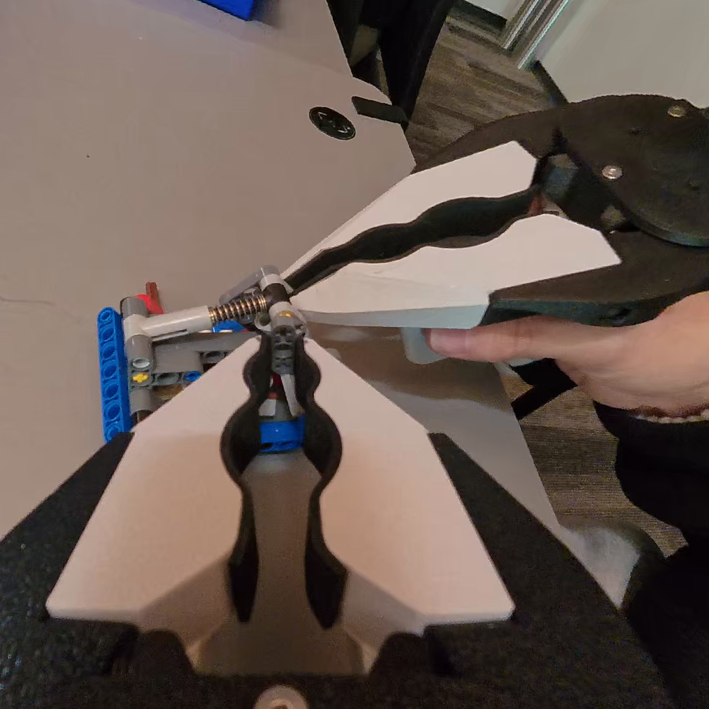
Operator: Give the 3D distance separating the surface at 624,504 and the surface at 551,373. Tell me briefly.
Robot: 1.402 m
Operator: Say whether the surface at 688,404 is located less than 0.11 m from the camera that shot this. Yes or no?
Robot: No
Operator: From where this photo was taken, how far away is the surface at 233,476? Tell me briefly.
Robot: 0.085 m from the camera.
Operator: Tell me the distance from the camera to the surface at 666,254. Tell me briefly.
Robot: I'd say 0.158 m.
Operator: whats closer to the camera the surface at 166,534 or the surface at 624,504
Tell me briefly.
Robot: the surface at 166,534
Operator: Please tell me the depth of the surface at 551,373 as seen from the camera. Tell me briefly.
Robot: It's about 0.264 m away.
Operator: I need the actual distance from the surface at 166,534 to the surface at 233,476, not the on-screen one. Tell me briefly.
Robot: approx 0.018 m
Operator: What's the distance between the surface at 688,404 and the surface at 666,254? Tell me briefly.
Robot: ~0.084 m
